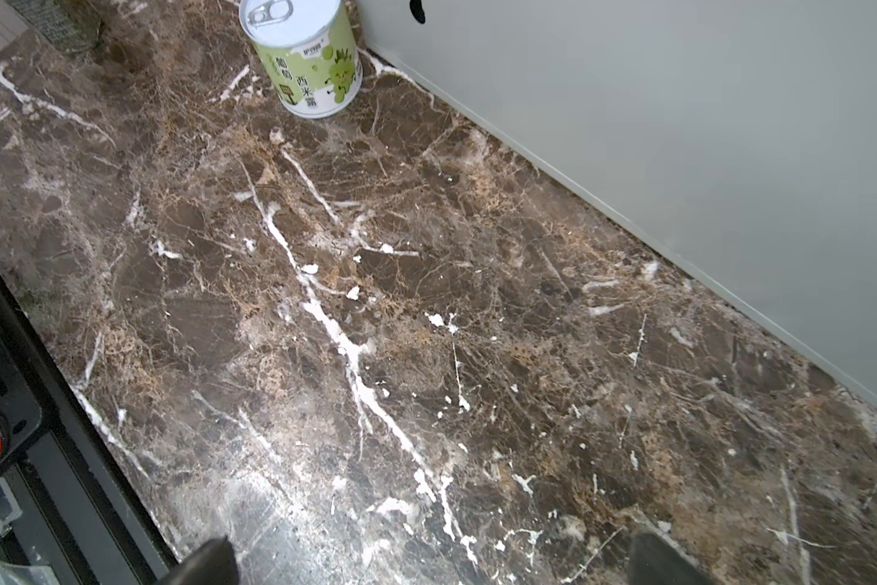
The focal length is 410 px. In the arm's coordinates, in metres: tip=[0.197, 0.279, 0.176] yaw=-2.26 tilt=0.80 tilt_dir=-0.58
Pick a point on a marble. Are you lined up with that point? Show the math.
Marble: at (393, 371)
Where the gripper would land, going straight down: (456, 505)
Gap right in the image ≈ -0.040 m
Gap up in the image ≈ 0.078 m
Image right, in the arm's axes = (cos(yaw), sin(yaw)) = (cos(-2.26), sin(-2.26)) = (-0.636, -0.772)
Image up, in the arm's axes = (-sin(yaw), cos(yaw)) = (0.772, -0.636)
Move = gap right × image right + gap up × image up = -0.040 × (-0.636, -0.772) + 0.078 × (0.772, -0.636) = (0.086, -0.019) m
Goal = tip + move = (0.197, 0.279) + (0.086, -0.019) = (0.283, 0.260) m
Length of the move = √(0.086² + (-0.019)²) = 0.088 m
Lined up (within 0.02 m)? 0.088 ≥ 0.02, so no
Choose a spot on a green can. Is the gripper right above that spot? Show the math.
Green can: at (292, 10)
Where the gripper would land, going straight down: (456, 505)
Gap right in the image ≈ -0.104 m
Gap up in the image ≈ 0.309 m
Image right, in the arm's axes = (cos(yaw), sin(yaw)) = (cos(-2.26), sin(-2.26)) = (-0.636, -0.772)
Image up, in the arm's axes = (-sin(yaw), cos(yaw)) = (0.772, -0.636)
Move = gap right × image right + gap up × image up = -0.104 × (-0.636, -0.772) + 0.309 × (0.772, -0.636) = (0.305, -0.116) m
Goal = tip + move = (0.197, 0.279) + (0.305, -0.116) = (0.502, 0.163) m
Length of the move = √(0.305² + (-0.116)²) = 0.326 m
Lined up (within 0.02 m)? 0.326 ≥ 0.02, so no
